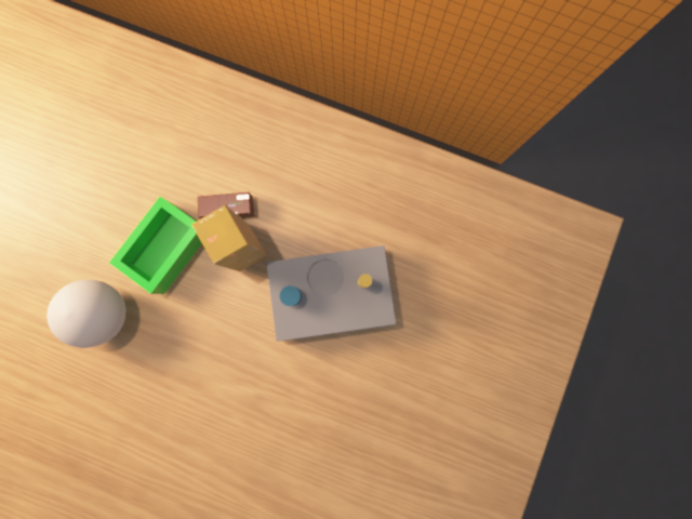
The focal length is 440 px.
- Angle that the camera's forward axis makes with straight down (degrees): 6
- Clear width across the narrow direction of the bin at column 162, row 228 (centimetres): 4
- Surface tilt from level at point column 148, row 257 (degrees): 0
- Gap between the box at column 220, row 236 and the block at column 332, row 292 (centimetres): 1
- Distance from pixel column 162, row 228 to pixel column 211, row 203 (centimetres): 6
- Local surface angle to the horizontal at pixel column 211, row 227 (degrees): 0
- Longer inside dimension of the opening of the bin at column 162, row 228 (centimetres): 7
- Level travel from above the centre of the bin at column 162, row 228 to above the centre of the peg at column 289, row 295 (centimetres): 15
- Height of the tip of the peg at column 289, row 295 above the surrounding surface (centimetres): 2
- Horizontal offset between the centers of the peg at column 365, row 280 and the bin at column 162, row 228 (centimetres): 21
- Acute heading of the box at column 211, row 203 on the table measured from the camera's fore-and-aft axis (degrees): 86
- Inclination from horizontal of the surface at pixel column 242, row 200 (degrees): 1
